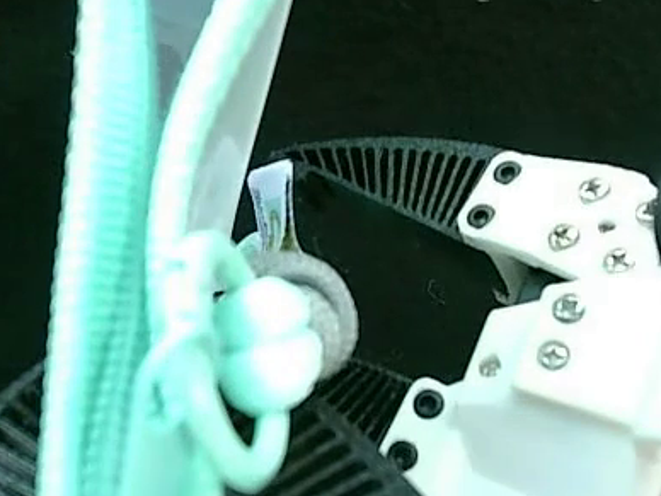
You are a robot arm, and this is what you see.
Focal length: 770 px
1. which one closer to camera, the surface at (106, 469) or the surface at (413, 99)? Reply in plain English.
the surface at (106, 469)
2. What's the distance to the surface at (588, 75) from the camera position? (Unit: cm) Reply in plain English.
Its depth is about 30.6 centimetres.
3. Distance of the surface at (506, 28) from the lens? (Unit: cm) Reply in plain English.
About 31.1 centimetres from the camera.
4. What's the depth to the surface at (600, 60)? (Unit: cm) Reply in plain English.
Looks like 30.6 centimetres.
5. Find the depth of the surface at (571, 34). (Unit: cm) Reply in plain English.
The depth is 30.9 centimetres.
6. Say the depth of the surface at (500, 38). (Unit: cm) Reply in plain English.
31.1 centimetres, roughly.
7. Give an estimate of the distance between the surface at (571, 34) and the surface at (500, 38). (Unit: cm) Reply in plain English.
Roughly 2.6 centimetres.
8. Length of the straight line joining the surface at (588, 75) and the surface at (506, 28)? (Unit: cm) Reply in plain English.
My estimate is 3.5 centimetres.
